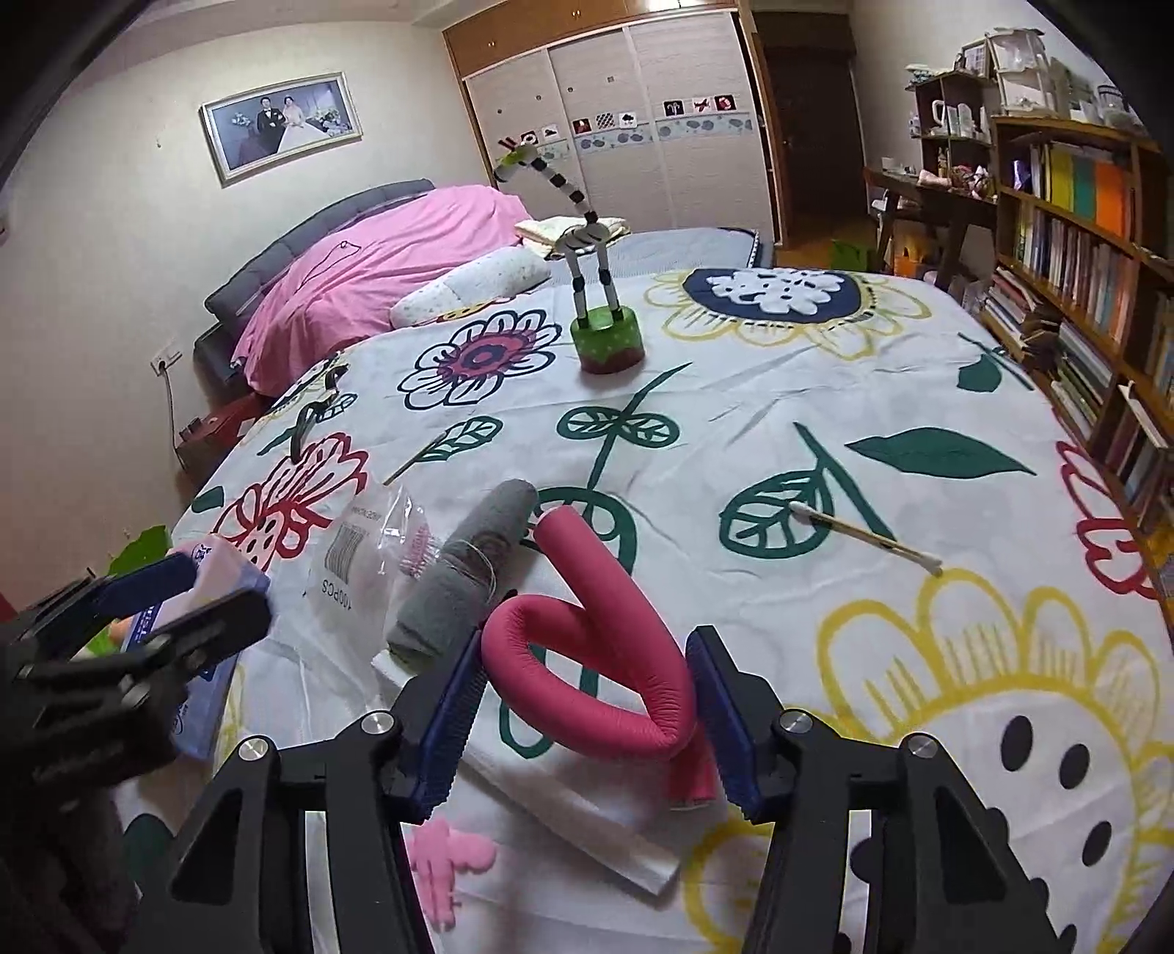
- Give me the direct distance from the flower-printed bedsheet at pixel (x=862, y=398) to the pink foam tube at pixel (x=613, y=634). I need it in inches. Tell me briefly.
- Best guess: 7.9 inches.
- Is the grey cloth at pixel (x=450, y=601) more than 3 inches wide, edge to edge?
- Nope.
